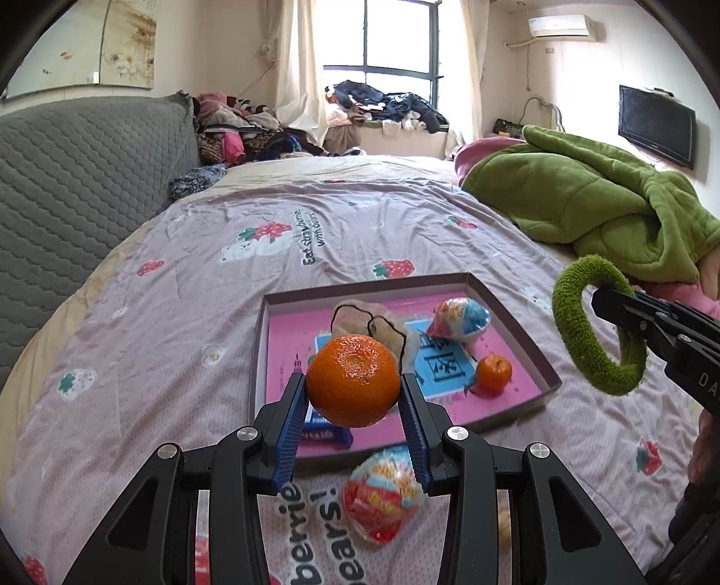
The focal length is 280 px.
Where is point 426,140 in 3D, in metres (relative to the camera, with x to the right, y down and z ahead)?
(0.743, -1.778, 2.475)

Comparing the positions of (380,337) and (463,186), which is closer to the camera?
(380,337)

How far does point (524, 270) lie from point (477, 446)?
49.1cm

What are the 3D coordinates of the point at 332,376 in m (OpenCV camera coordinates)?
(-0.009, 0.026, 0.103)

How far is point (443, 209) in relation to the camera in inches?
25.12

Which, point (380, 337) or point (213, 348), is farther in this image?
point (213, 348)

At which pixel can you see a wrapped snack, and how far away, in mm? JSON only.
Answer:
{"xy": [459, 319], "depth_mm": 285}

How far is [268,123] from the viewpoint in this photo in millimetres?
1630

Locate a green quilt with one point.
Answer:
[585,198]

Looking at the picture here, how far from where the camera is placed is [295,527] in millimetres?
161

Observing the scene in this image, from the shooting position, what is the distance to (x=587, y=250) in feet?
1.63

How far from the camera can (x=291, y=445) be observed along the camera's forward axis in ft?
0.28

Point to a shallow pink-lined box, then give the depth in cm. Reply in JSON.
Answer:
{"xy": [517, 369], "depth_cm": 27.4}

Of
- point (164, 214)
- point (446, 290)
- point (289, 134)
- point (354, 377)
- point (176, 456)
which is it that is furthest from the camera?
point (289, 134)

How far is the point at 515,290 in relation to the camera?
40.6cm

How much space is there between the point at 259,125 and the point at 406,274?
1.87 metres

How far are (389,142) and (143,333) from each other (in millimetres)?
2829

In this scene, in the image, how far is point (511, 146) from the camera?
655mm

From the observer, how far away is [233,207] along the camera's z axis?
2.277 ft

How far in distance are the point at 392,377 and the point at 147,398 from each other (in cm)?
28.8

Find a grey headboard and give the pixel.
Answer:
(77, 180)

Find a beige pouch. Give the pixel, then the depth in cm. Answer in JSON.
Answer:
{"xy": [374, 324], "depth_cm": 27.8}
